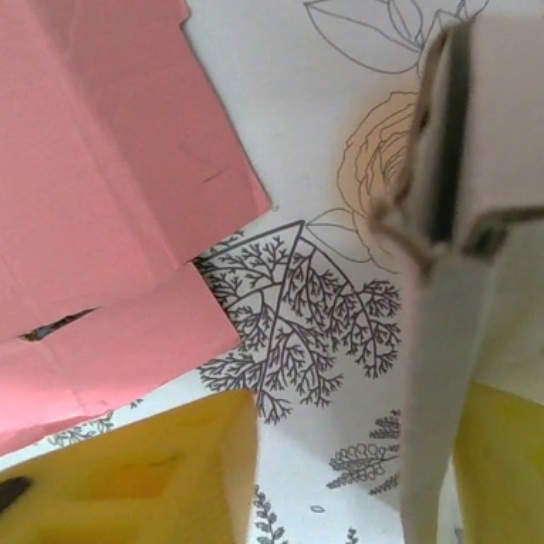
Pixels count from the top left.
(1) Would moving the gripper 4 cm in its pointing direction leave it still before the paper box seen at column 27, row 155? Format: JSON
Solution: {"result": false}
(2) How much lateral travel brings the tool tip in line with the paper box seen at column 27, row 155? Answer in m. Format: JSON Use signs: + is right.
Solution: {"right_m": -0.059}
